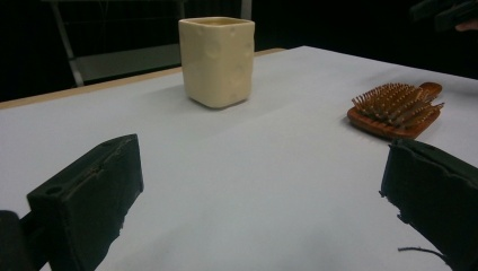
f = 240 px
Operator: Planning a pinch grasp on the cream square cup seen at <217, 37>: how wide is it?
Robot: 9.9 centimetres
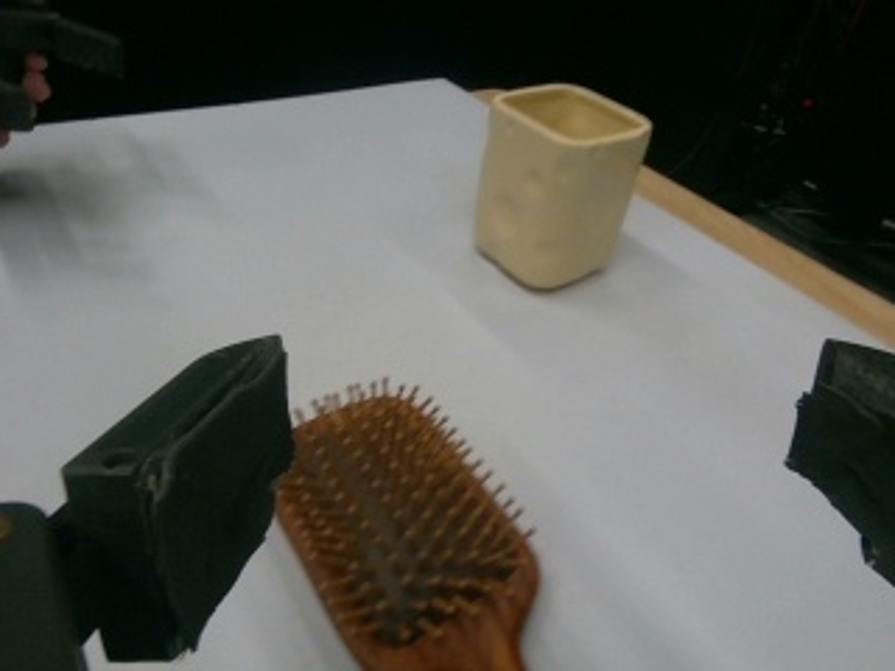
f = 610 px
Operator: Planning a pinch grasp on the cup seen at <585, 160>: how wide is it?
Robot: 9.9 centimetres
